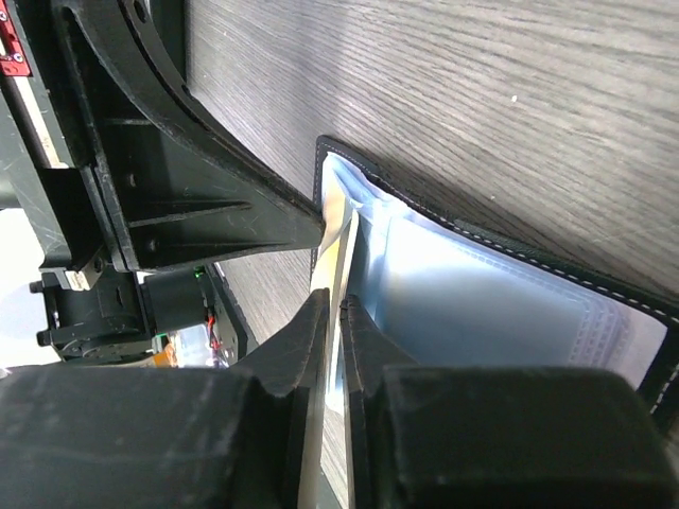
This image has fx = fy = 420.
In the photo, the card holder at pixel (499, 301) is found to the right of the gripper.
